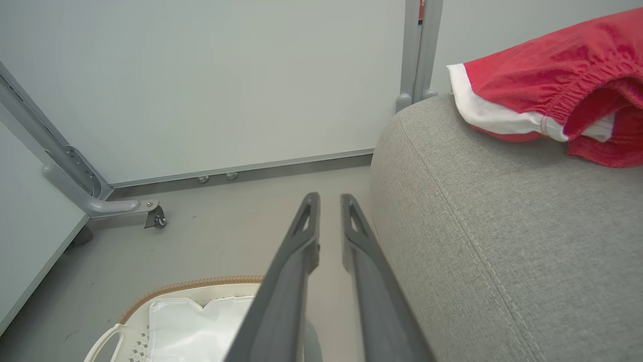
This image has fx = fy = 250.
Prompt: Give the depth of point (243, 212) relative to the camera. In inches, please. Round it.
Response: 31in

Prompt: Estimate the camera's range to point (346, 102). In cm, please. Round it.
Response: 68cm

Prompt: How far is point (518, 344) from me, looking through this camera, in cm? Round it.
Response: 16cm

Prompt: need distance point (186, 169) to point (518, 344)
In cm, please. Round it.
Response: 91cm

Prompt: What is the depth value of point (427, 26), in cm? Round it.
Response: 56cm

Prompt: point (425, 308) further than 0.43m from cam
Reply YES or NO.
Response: NO

